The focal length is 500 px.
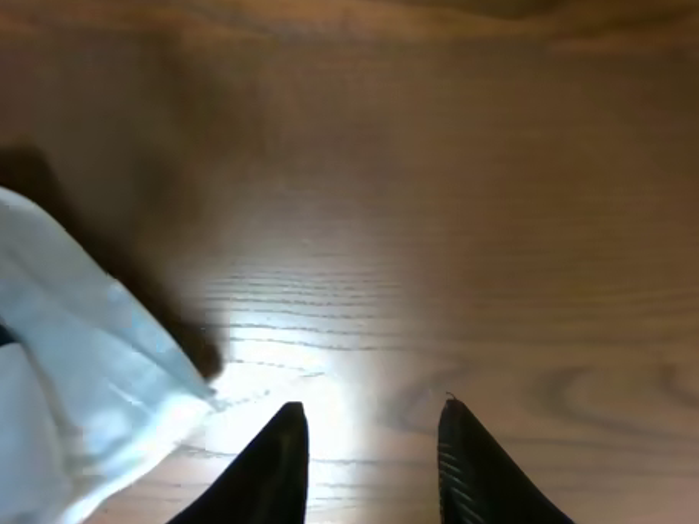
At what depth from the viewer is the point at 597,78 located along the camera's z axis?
0.250 metres

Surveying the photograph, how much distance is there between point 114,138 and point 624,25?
26.3 centimetres

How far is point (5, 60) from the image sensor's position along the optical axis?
0.789 feet

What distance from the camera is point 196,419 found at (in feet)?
0.960

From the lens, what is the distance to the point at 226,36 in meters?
0.240

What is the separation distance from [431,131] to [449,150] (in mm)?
14

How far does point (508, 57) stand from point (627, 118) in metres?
0.074

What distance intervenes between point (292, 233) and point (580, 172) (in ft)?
0.525

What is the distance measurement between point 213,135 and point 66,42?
0.078 meters

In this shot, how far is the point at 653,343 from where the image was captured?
0.296 m

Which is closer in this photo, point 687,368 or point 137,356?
point 137,356

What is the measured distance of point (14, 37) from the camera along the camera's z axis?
238 millimetres

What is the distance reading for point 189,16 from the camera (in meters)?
0.237

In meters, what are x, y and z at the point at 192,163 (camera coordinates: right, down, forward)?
(-0.080, -0.050, 0.257)

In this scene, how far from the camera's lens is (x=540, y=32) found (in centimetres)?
24.3

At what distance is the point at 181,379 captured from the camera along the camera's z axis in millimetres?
271

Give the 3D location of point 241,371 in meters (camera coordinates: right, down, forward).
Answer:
(-0.062, 0.064, 0.292)

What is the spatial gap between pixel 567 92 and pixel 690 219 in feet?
0.348

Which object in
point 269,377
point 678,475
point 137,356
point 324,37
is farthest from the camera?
point 678,475

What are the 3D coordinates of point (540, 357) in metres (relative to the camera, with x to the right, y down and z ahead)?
(0.116, 0.058, 0.296)

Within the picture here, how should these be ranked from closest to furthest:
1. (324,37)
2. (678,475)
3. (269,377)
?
(324,37)
(269,377)
(678,475)

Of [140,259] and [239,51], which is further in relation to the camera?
[140,259]

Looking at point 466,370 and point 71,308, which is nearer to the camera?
point 71,308
